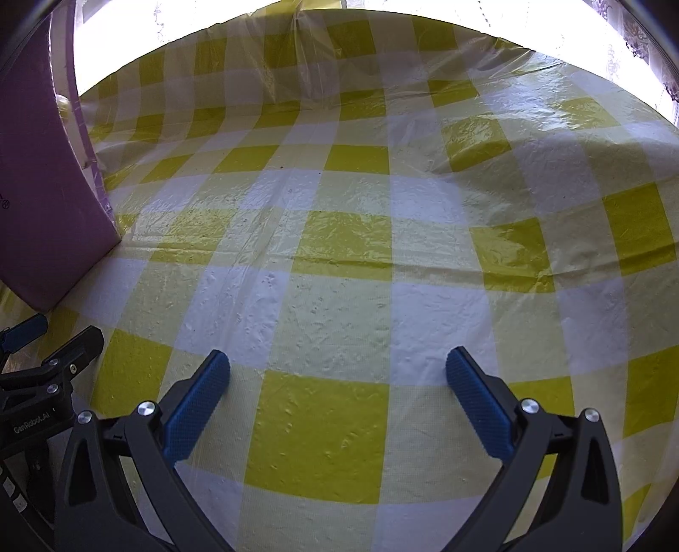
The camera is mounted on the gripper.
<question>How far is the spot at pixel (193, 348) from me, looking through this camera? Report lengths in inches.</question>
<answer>around 4.7 inches</answer>
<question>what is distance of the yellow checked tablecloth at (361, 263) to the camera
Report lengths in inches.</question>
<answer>around 5.9 inches</answer>
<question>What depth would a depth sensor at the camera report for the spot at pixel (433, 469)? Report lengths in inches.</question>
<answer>around 3.4 inches</answer>
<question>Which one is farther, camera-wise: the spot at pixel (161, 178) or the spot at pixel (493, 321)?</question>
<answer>the spot at pixel (161, 178)</answer>
